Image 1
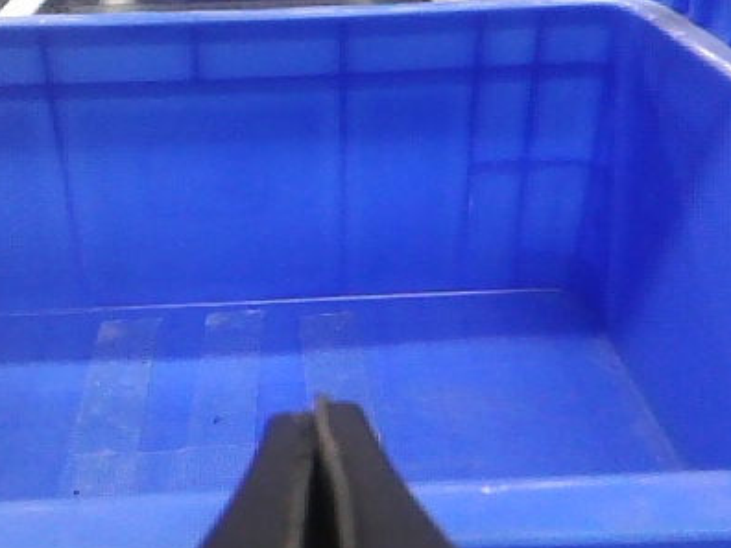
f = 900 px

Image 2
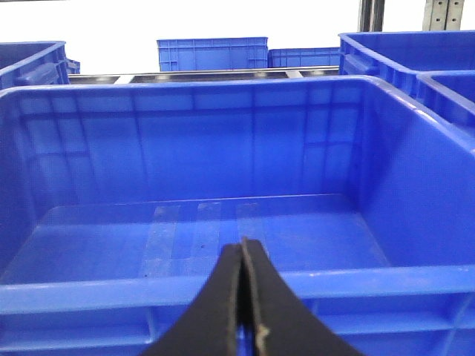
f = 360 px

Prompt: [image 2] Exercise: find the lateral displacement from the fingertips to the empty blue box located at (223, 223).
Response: left: 16 mm

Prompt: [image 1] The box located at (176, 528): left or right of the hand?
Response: left

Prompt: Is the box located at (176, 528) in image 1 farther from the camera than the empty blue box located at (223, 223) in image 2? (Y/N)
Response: N

